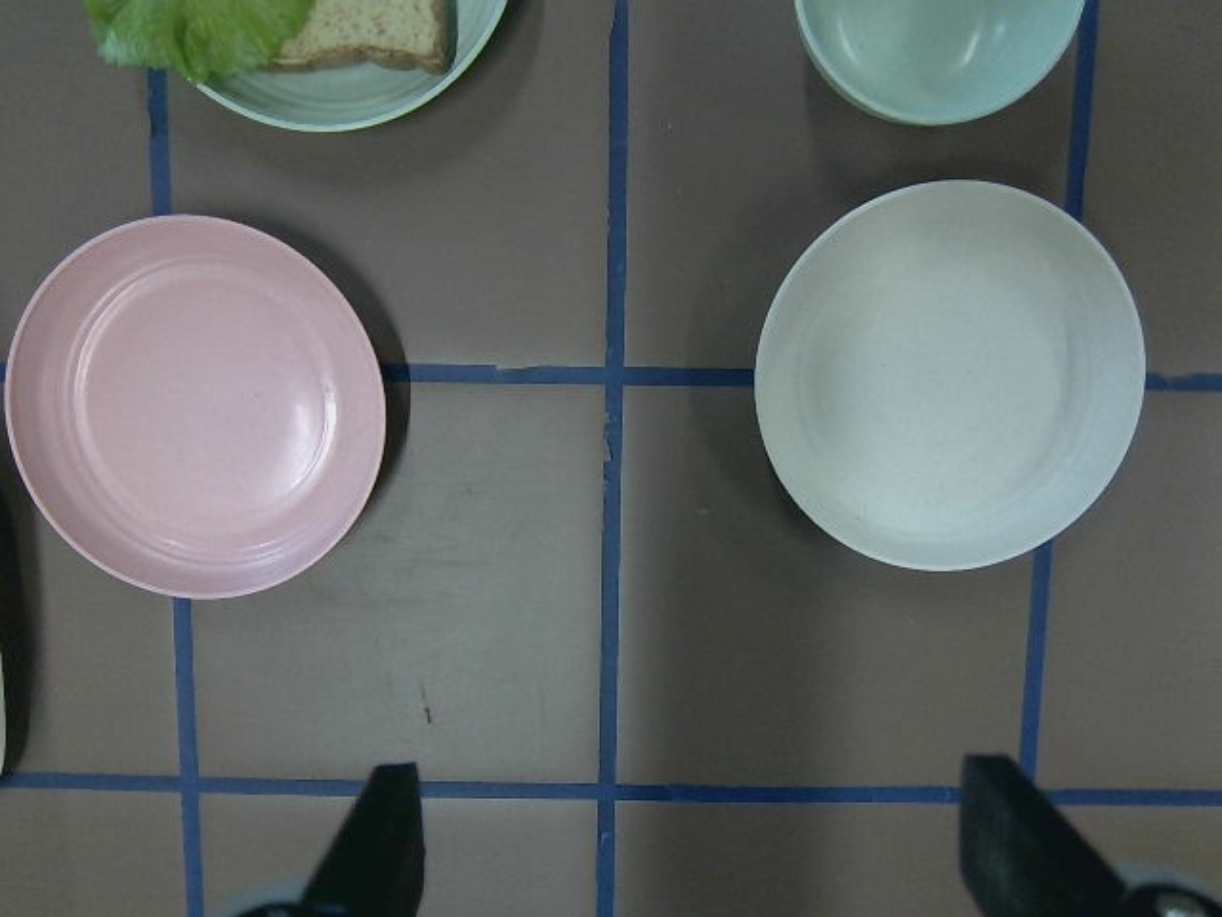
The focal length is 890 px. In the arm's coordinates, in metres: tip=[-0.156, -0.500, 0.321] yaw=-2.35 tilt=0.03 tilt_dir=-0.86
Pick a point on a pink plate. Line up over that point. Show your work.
Pink plate: at (197, 402)
Spot straight below the gripper: (642, 514)
Offset right in the image ≈ -0.243 m
Offset up in the image ≈ 0.068 m
Image right, in the arm's axes = (cos(yaw), sin(yaw)) = (cos(-2.35), sin(-2.35)) = (-0.703, -0.711)
Image up, in the arm's axes = (-sin(yaw), cos(yaw)) = (0.711, -0.703)
Move = offset right * image right + offset up * image up = -0.243 * (-0.703, -0.711) + 0.068 * (0.711, -0.703) = (0.219, 0.125) m
New position = tip + move = (-0.156, -0.500) + (0.219, 0.125) = (0.063, -0.375) m
Distance to move = sqrt(0.219^2 + 0.125^2) = 0.252 m
Lined up before moving (within 0.02 m)? 0.252 >= 0.02, so no
